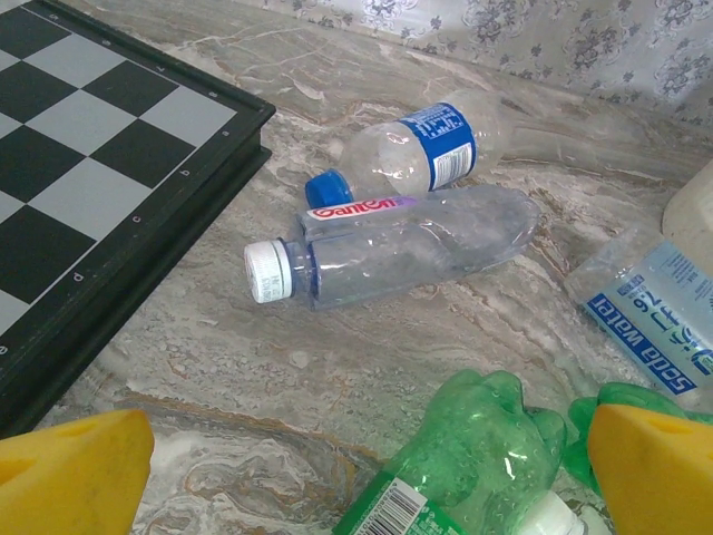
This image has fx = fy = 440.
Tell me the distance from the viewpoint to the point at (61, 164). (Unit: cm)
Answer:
Approximately 22.4 centimetres.
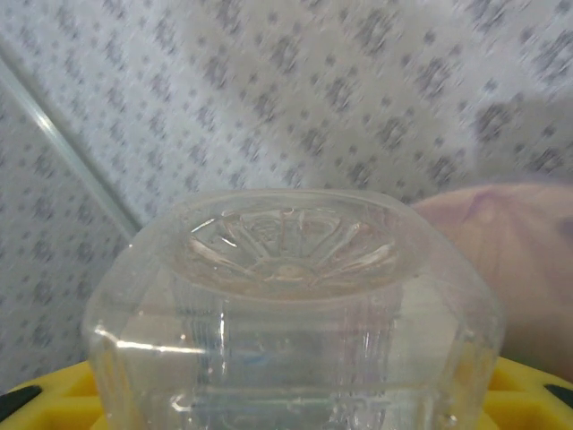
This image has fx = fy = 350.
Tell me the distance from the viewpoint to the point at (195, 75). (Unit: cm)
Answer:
Approximately 52.5 centimetres.
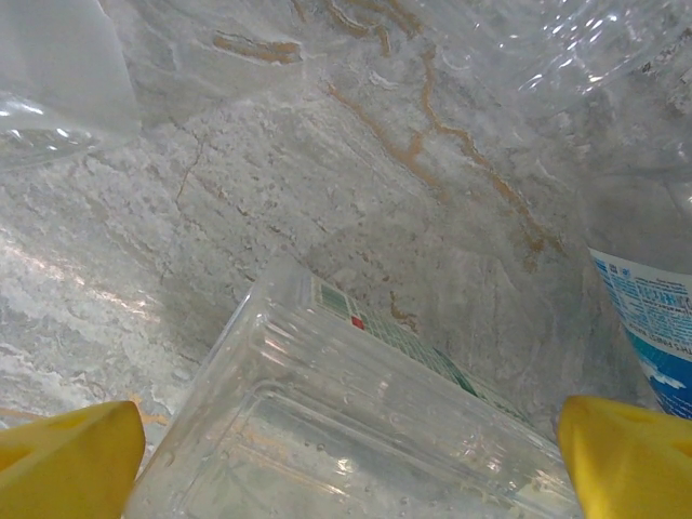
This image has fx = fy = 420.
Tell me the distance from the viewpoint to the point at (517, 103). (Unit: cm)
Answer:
Approximately 12.7 centimetres.
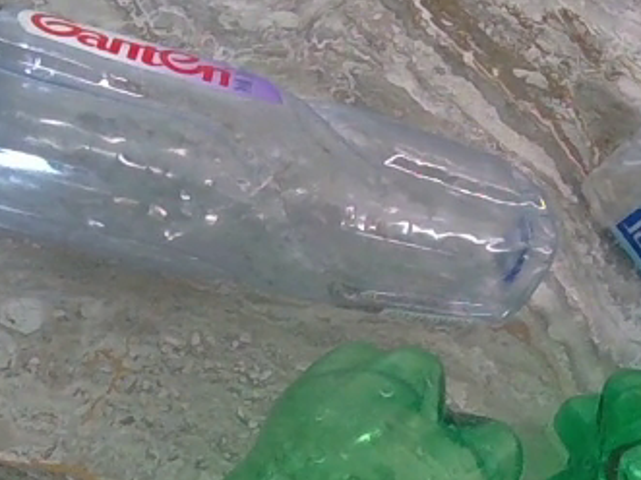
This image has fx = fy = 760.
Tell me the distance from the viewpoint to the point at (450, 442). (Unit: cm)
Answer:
Approximately 16.4 centimetres.
